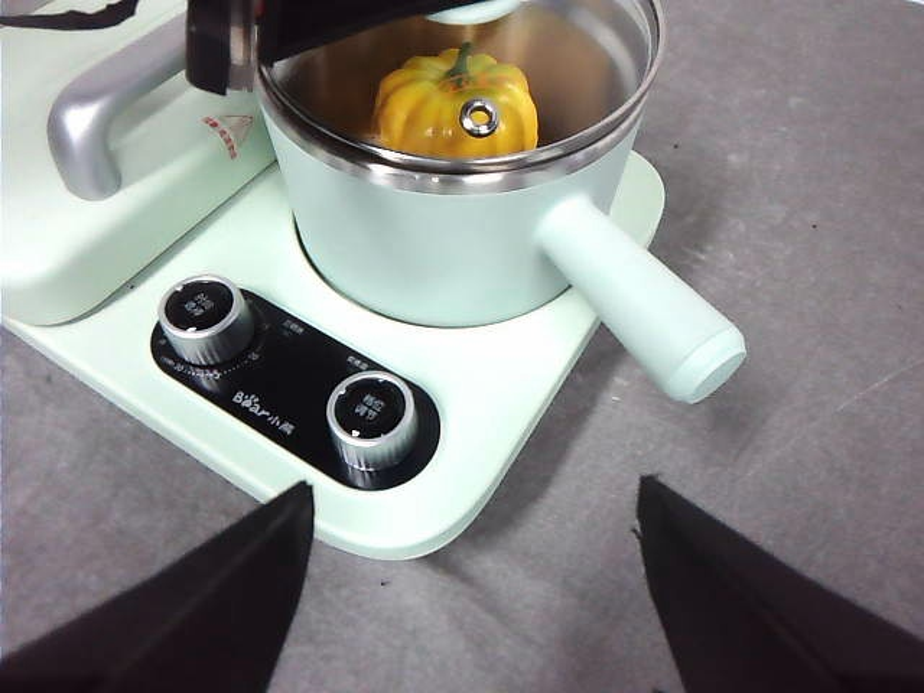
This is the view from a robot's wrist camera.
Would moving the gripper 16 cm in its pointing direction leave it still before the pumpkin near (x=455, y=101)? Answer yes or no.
Yes.
